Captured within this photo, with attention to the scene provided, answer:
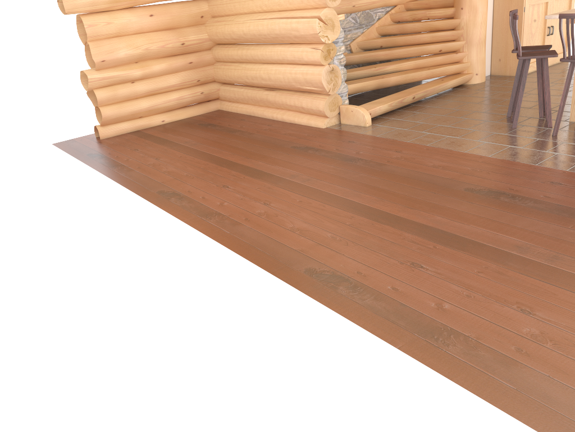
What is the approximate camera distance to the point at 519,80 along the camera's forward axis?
22.0 ft

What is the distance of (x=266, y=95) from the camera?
27.4ft

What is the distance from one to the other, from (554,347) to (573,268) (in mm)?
862

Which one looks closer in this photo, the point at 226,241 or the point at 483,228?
the point at 483,228

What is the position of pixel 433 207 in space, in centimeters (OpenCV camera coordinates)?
(128, -8, 437)

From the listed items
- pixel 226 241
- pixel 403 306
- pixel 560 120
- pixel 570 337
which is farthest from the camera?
pixel 560 120

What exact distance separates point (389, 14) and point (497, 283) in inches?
291

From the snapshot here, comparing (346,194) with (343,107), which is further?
(343,107)

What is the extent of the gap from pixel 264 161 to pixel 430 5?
516 cm

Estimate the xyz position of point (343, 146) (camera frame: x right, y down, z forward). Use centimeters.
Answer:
(72, -89, 638)

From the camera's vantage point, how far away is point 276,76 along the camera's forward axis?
7.84 m

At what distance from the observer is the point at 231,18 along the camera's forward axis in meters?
8.44

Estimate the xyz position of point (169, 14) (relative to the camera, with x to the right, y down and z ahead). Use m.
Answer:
(-2.05, -3.47, 8.62)

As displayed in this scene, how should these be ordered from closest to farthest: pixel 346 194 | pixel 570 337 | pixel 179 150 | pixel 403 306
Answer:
1. pixel 570 337
2. pixel 403 306
3. pixel 346 194
4. pixel 179 150

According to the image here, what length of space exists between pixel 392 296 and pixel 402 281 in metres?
0.19

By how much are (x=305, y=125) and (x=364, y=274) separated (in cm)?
452

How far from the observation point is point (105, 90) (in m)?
8.31

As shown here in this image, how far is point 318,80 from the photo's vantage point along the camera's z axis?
23.2 feet

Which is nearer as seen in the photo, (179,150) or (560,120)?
(560,120)

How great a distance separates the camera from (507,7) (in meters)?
8.80

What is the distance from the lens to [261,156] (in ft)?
21.0

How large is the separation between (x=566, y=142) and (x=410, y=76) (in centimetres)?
326

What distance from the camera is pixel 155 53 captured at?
338 inches
